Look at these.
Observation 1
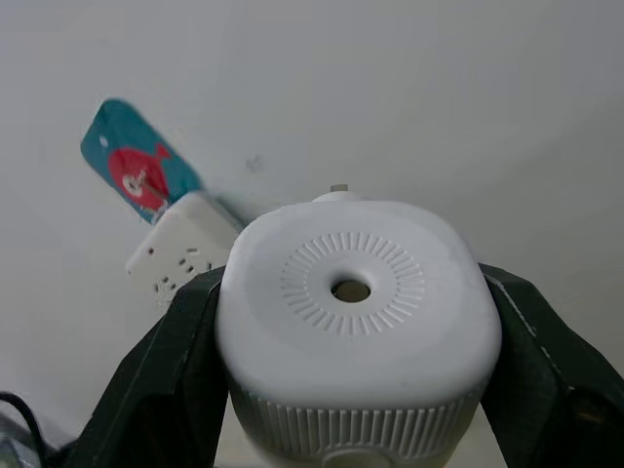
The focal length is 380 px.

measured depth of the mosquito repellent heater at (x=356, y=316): 7.4 cm.
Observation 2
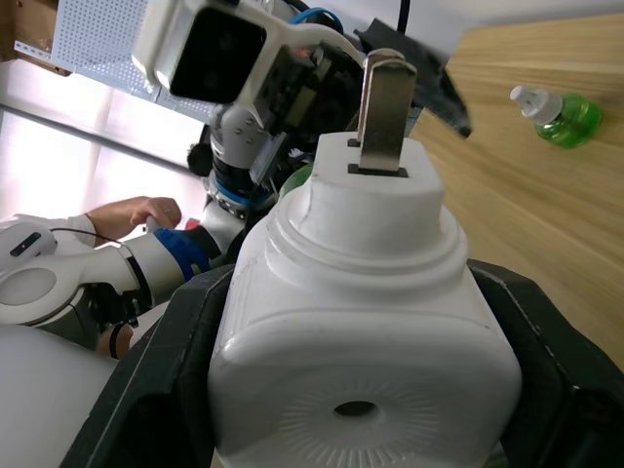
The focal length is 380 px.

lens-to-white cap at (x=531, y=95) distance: 33.2 cm.
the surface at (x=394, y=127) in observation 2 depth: 6.4 cm.
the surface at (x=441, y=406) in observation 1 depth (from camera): 6.3 cm.
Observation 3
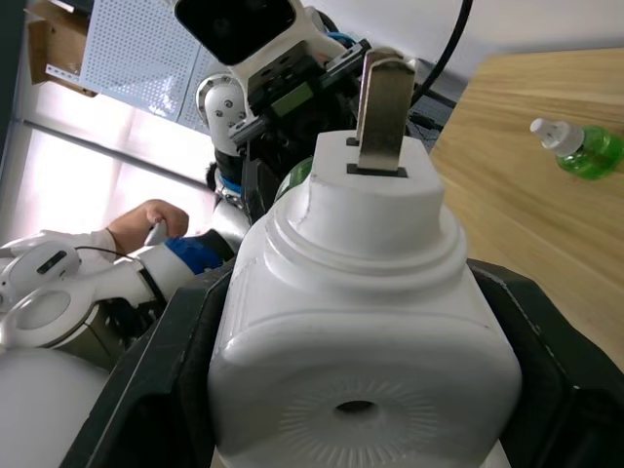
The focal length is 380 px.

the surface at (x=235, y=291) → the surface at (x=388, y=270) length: 2.8 cm.
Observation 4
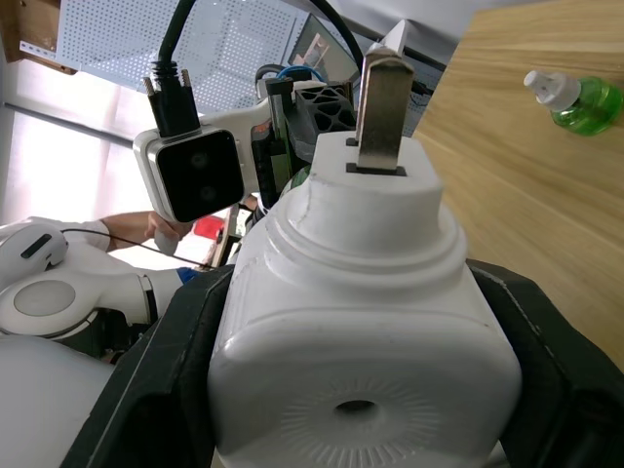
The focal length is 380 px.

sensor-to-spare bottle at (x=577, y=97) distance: 32.4 cm.
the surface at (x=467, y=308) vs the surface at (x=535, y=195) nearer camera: The surface at (x=467, y=308).
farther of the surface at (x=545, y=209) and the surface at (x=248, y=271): The surface at (x=545, y=209).
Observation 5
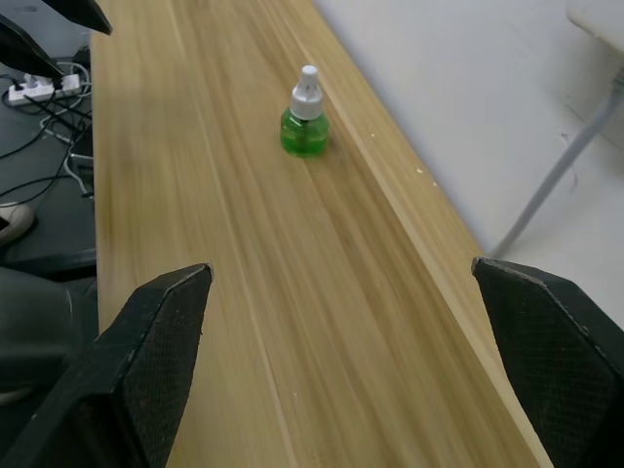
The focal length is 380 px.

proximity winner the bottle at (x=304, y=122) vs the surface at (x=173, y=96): The bottle at (x=304, y=122).
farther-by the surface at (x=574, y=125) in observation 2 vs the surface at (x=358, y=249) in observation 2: 27.5 cm.
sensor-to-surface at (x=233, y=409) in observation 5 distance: 25.4 cm.
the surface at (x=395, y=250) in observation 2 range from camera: 6.3 cm.
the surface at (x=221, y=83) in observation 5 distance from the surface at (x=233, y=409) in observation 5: 35.5 cm.
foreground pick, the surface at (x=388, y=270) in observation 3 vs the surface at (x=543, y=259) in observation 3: The surface at (x=388, y=270) in observation 3.
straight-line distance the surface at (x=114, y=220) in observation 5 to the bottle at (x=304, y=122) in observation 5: 19.1 cm.
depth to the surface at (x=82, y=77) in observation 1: 27.1 cm.
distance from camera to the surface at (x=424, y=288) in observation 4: 6.5 cm.
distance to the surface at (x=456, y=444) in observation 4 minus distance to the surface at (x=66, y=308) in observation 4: -22.6 cm.
